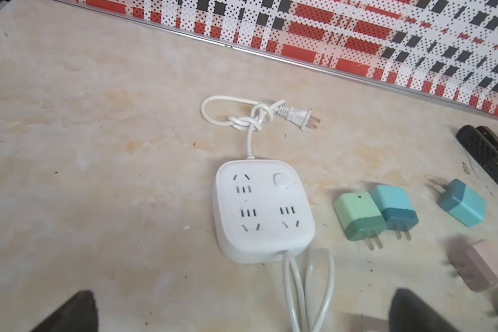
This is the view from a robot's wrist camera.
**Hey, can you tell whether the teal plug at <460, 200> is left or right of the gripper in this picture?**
right

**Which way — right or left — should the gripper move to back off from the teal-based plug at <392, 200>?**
left

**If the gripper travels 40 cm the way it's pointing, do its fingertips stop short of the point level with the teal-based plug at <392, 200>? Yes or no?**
no

